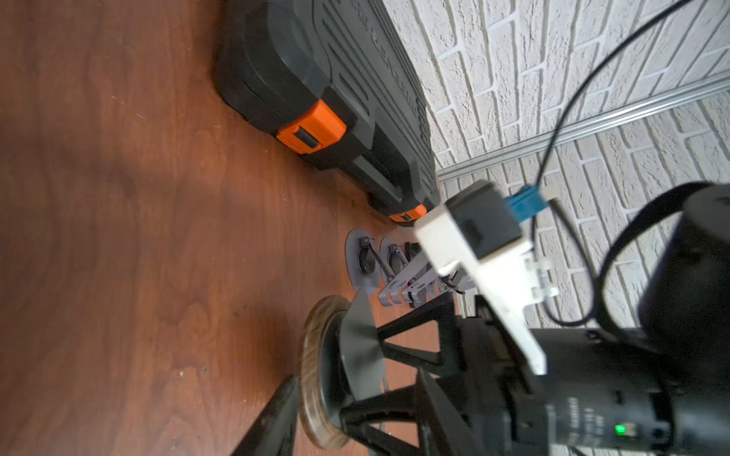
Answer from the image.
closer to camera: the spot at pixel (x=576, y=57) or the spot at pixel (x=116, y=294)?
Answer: the spot at pixel (x=116, y=294)
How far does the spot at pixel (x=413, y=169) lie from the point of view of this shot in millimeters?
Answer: 358 millimeters
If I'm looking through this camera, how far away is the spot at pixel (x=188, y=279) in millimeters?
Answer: 159 millimeters
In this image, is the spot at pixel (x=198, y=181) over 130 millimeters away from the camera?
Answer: yes
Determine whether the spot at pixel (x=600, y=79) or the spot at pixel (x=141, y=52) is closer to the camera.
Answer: the spot at pixel (x=141, y=52)
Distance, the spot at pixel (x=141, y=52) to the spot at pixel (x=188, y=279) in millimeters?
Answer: 139 millimeters
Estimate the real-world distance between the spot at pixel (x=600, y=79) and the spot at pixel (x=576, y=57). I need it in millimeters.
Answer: 119 millimeters
